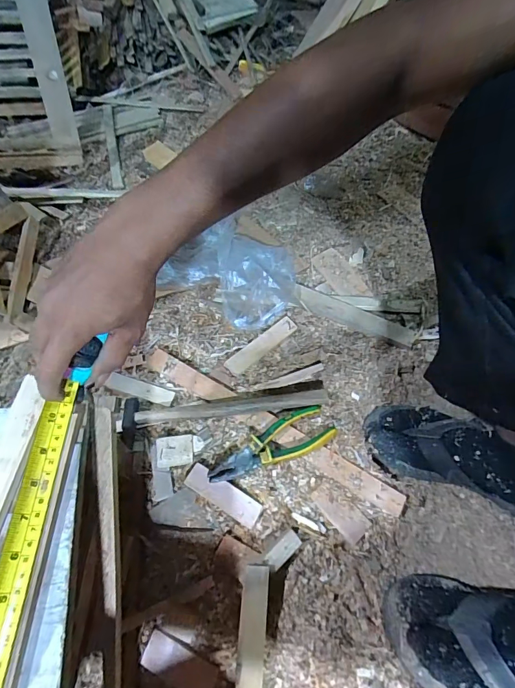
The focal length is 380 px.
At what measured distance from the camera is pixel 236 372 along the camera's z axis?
575 mm

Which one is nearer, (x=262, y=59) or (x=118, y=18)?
(x=118, y=18)

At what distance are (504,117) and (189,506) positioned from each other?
1.578 ft

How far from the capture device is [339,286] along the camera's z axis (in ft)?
2.215

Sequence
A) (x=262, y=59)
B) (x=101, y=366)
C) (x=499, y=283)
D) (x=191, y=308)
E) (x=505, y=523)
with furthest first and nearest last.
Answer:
(x=262, y=59), (x=191, y=308), (x=505, y=523), (x=101, y=366), (x=499, y=283)

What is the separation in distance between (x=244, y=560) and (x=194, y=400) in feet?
0.716

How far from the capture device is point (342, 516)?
1.557ft

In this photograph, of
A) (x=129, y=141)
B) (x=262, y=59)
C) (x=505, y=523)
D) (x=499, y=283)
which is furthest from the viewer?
(x=262, y=59)

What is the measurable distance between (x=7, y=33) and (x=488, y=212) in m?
1.216

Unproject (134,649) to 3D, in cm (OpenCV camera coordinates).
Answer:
(-13.2, 32.8, 41.1)

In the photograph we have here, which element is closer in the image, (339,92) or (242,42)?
(339,92)

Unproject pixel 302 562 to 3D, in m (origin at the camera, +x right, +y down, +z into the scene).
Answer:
(0.052, 0.253, 0.442)

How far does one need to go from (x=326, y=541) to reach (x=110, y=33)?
137.0cm

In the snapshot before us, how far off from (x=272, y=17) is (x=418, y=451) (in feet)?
5.435

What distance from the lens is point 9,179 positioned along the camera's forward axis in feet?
2.842

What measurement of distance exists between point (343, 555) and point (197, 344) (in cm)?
35.3

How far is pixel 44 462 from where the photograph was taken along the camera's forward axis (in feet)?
1.030

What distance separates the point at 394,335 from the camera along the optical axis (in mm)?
620

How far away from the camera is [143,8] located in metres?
1.095

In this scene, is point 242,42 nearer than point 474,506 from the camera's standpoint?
No

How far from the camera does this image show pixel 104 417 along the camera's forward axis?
37.3 centimetres

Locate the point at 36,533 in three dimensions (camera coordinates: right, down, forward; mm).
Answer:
(-167, 143, 290)

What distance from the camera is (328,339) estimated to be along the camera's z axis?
0.619 meters
